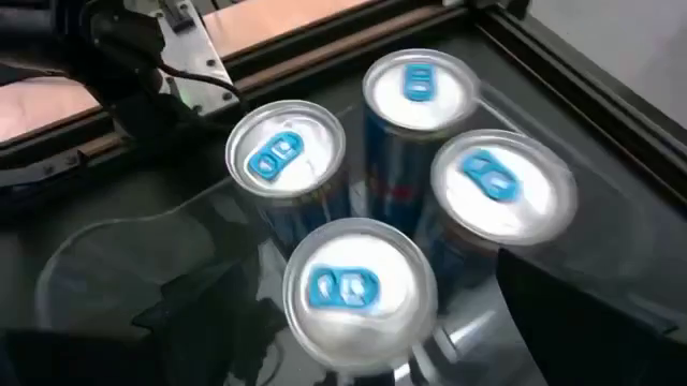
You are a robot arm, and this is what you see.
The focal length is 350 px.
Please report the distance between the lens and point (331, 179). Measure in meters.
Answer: approximately 0.144 meters
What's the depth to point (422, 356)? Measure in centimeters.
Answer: approximately 23.1 centimeters
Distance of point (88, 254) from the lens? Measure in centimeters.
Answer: approximately 28.2 centimeters
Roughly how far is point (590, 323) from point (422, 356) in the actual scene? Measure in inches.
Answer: approximately 7.1 inches
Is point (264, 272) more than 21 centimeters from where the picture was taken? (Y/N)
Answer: Y
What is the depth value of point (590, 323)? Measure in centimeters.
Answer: approximately 7.1 centimeters
